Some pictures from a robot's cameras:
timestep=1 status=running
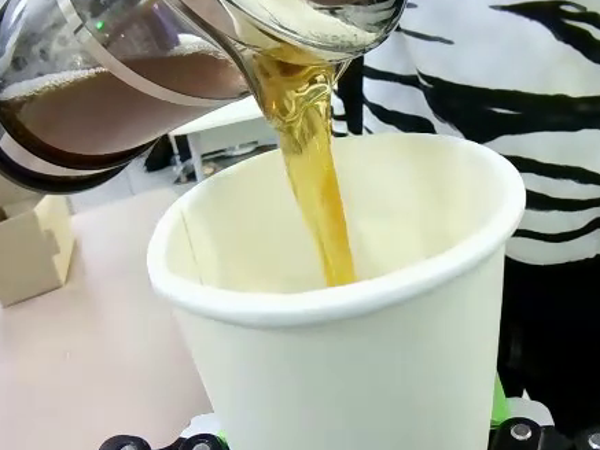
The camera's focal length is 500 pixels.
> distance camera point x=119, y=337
0.397 m
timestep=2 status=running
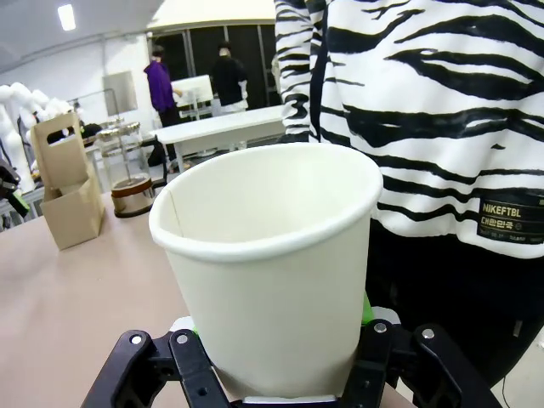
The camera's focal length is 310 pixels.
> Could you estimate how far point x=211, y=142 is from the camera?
1.472 m
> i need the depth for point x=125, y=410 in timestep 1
0.307 m
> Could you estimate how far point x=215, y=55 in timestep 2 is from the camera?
6.054 m
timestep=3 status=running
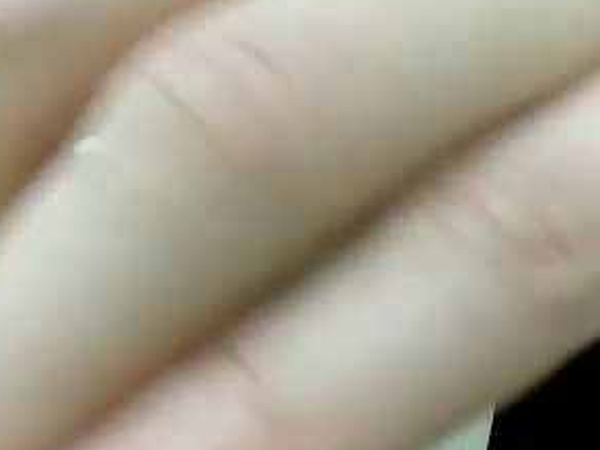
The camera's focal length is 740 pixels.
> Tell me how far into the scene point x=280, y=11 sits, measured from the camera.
0.068 m
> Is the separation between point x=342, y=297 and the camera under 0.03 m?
no
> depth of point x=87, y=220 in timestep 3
0.068 m
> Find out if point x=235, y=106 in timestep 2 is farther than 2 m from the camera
yes
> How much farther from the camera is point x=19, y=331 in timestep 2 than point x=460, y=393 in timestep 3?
0.193 m
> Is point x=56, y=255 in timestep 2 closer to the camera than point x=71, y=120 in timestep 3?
no
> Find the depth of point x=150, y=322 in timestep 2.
0.287 m
